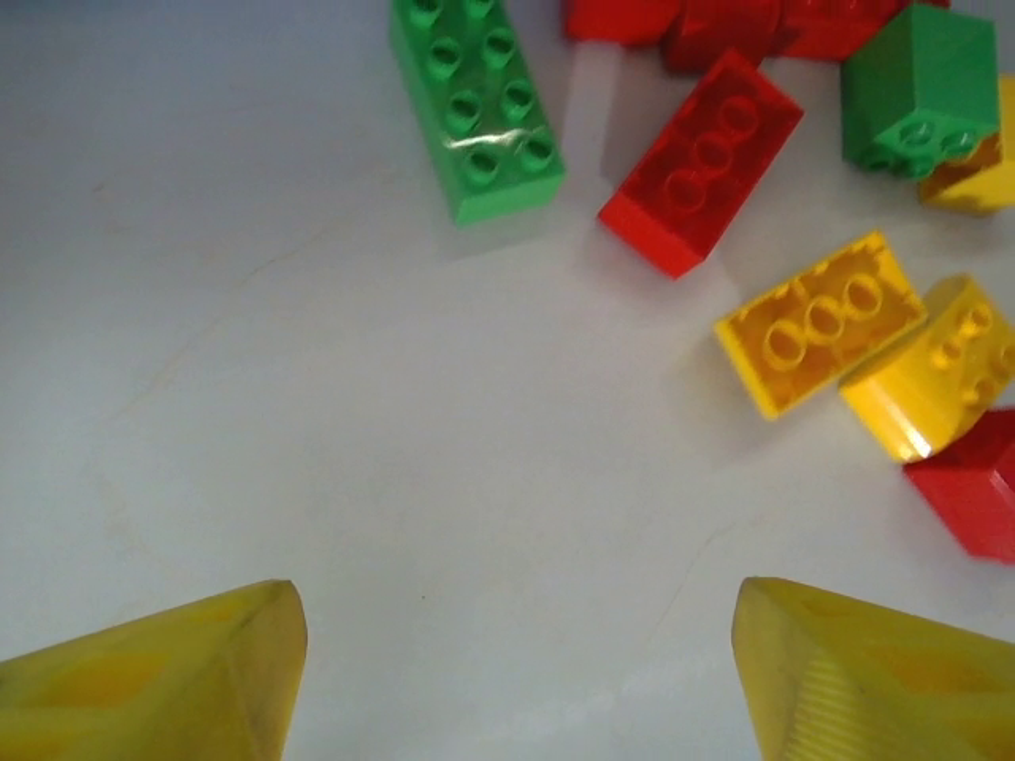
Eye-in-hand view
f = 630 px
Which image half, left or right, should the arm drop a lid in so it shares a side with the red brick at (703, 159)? Right.
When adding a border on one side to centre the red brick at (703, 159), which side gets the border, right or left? Right.
